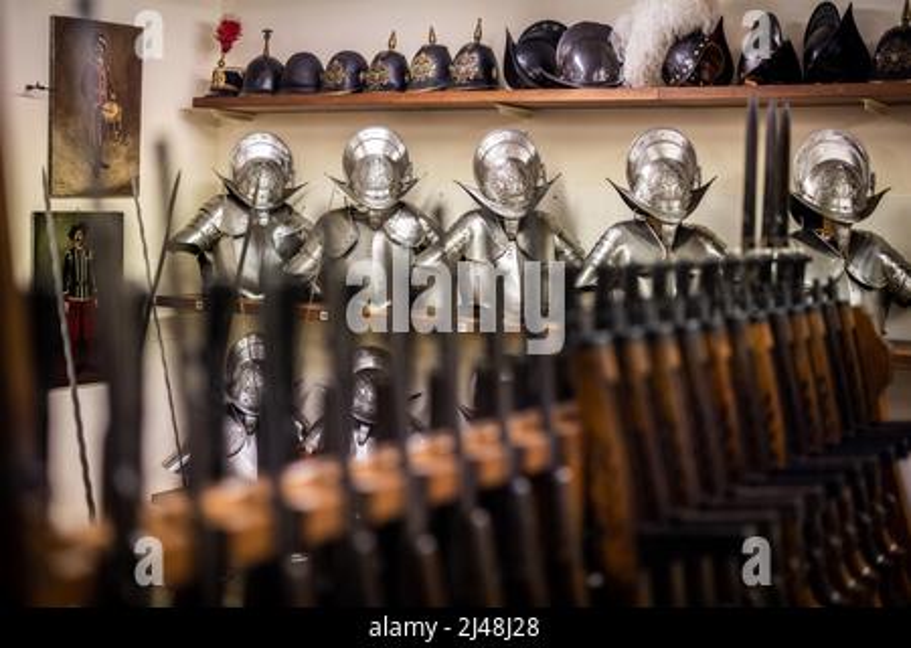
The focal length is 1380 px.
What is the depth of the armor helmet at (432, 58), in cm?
525.8
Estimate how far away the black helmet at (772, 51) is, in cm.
466.4
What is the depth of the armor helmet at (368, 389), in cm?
530.3
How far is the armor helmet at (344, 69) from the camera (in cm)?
548.4
